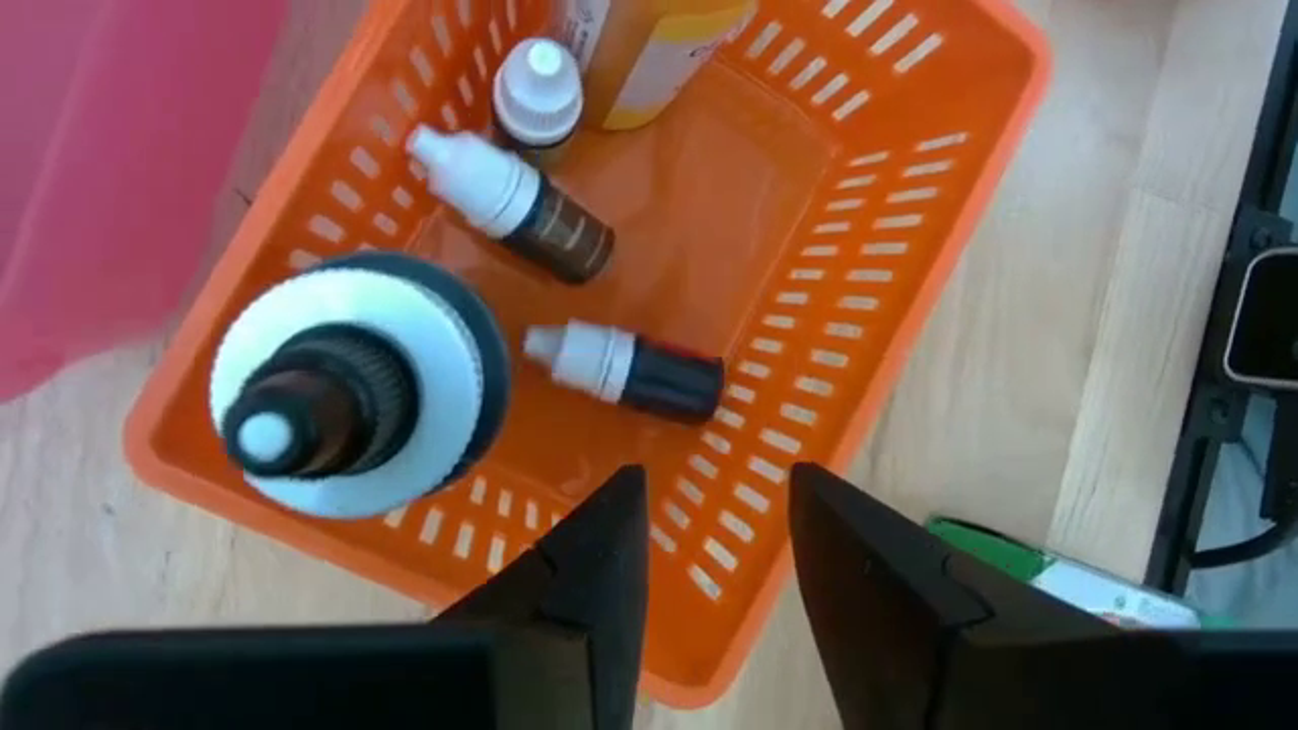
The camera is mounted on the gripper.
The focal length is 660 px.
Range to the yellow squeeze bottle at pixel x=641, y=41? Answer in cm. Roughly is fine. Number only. 11
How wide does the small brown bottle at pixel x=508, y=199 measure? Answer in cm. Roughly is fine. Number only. 2
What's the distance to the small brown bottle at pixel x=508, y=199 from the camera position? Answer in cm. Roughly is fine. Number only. 14
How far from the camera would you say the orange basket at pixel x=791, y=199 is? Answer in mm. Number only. 181
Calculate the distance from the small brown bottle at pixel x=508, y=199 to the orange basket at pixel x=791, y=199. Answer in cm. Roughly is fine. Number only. 8
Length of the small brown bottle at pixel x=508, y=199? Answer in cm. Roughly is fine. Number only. 5
